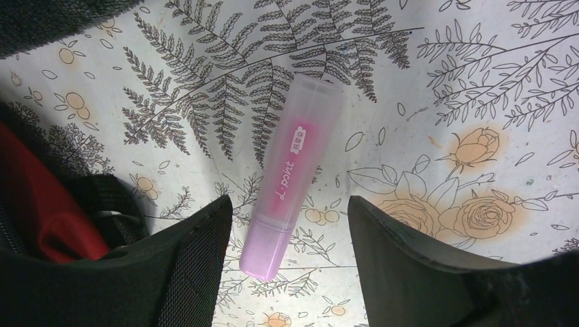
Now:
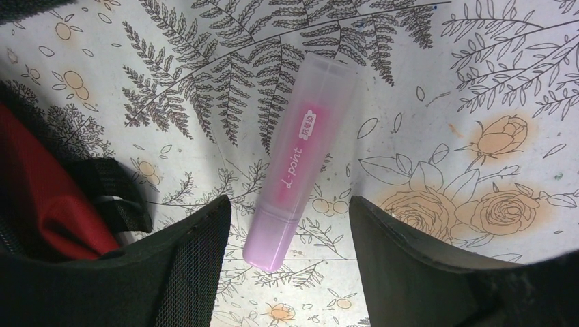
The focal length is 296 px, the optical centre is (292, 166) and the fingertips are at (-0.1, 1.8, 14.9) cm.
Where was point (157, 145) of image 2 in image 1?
[156, 161]
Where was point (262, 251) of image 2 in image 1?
[258, 261]
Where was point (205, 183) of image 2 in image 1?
[202, 196]
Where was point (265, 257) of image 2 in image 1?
[261, 266]
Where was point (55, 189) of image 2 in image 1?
[55, 205]
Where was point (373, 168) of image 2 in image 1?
[361, 179]
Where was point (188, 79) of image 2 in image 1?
[185, 99]
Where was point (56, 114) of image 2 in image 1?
[57, 133]
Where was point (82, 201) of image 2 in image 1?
[81, 217]
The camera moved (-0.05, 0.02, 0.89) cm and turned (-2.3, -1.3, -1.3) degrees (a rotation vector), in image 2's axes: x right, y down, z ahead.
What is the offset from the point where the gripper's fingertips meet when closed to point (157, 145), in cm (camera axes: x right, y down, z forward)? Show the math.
Same point in image 1: (156, 161)
Lens distortion: small
With the camera's turn undone = (156, 161) rotated by (2.3, 1.3, 1.3) degrees = (164, 146)
Shift in x = 164 - 157 = 7 px, too small to triangulate
Estimated depth ≈ 16.5 cm
Right of the camera = (x - centre x) × depth / focal length = (157 - 292) × 16.5 / 296 = -7.5 cm
Down from the camera = (y - centre y) × depth / focal length = (145 - 166) × 16.5 / 296 = -1.2 cm
From the fingertips = (right, down, depth) - fingertips = (-7.5, -1.2, 16.5) - (-0.1, 1.8, 14.9) = (-7.4, -3.0, 1.6) cm
Between the fingers? no
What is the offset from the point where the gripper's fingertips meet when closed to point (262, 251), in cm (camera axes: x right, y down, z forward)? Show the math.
Same point in image 1: (258, 261)
Lens distortion: small
With the camera's turn undone = (258, 261) rotated by (2.3, 1.3, 1.3) degrees = (263, 247)
Shift in y = 247 - 251 = -4 px, too small to triangulate
Estimated depth ≈ 16.1 cm
Right of the camera = (x - centre x) × depth / focal length = (262 - 292) × 16.1 / 296 = -1.6 cm
Down from the camera = (y - centre y) × depth / focal length = (251 - 166) × 16.1 / 296 = 4.6 cm
From the fingertips = (right, down, depth) - fingertips = (-1.6, 4.6, 16.1) - (-0.1, 1.8, 14.9) = (-1.5, 2.8, 1.2) cm
Between the fingers? no
